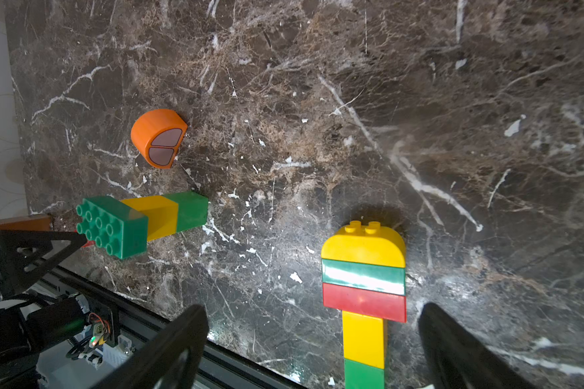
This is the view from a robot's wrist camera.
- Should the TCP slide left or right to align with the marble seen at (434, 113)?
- right
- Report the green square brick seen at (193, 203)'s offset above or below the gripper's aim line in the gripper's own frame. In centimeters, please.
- down by 4.0 cm
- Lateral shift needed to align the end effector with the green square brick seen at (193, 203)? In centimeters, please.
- left by 13.9 cm
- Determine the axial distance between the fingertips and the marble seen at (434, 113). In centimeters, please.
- 11.2 cm
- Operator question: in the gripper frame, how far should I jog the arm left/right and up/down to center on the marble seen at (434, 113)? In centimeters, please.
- right by 8.9 cm, then up by 6.0 cm
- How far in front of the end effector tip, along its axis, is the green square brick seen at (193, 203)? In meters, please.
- 0.158 m
